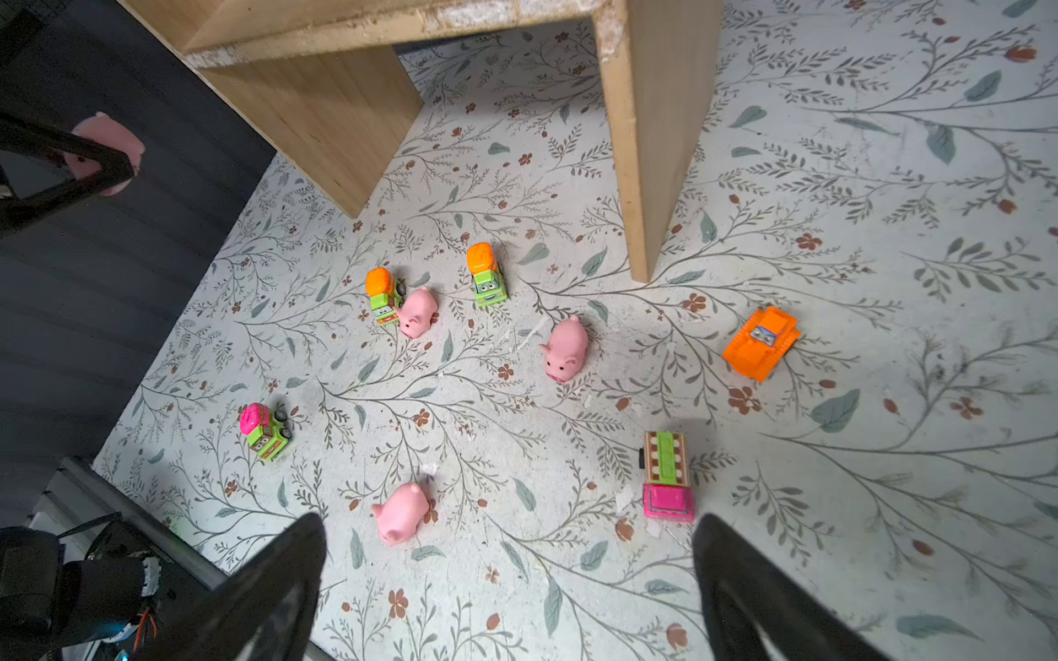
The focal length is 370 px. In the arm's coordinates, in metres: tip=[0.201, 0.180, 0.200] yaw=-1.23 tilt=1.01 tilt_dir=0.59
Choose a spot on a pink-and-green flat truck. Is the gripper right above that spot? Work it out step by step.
Pink-and-green flat truck: pixel (665, 478)
Spot straight below the gripper: (609, 533)
Error right in the picture ≈ 0.042 m
Error up in the picture ≈ 0.028 m
Picture right, in the arm's axes = (cos(yaw), sin(yaw)) = (cos(-1.23), sin(-1.23)) = (0.334, -0.942)
Picture up, in the arm's axes = (-sin(yaw), cos(yaw)) = (0.942, 0.334)
Move = error right × picture right + error up × picture up = 0.042 × (0.334, -0.942) + 0.028 × (0.942, 0.334) = (0.040, -0.030) m
Target = tip + move = (0.201, 0.180) + (0.040, -0.030) = (0.241, 0.150) m
Distance to move = √(0.040² + (-0.030)²) = 0.050 m
Lined up (within 0.02 m)? 0.050 ≥ 0.02, so no
